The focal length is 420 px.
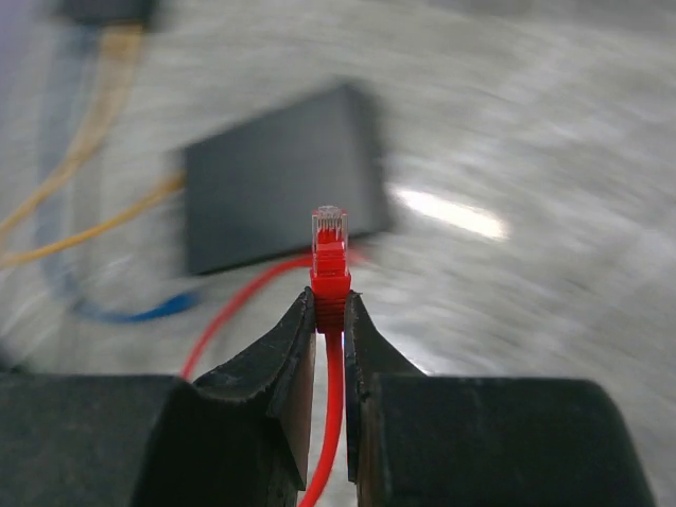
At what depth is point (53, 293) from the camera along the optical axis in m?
0.407

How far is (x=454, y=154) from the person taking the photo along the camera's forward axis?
236mm

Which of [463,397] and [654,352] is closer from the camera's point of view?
[463,397]

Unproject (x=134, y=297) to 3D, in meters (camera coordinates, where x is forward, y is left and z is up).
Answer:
(0.351, 0.171, -0.037)

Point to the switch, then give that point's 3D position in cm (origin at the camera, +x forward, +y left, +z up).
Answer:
[284,185], at (25.7, 3.3, 4.2)

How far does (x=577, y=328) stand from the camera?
20.1 centimetres

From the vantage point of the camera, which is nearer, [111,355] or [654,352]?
[654,352]

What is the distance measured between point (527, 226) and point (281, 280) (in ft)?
0.514

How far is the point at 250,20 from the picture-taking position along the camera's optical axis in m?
0.314

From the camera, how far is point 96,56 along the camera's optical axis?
0.403 meters

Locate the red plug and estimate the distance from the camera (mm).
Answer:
[329,248], 141 mm

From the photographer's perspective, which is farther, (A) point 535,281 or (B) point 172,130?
(B) point 172,130

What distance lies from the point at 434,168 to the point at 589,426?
22.2 centimetres

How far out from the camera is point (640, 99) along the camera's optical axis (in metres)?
0.196

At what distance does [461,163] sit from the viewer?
0.234m

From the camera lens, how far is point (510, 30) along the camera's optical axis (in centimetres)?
22.6

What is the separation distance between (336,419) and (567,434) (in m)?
0.136

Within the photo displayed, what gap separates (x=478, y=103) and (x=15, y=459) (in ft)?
0.807

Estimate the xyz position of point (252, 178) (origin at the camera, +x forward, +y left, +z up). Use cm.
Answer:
(27.0, 5.5, 4.8)
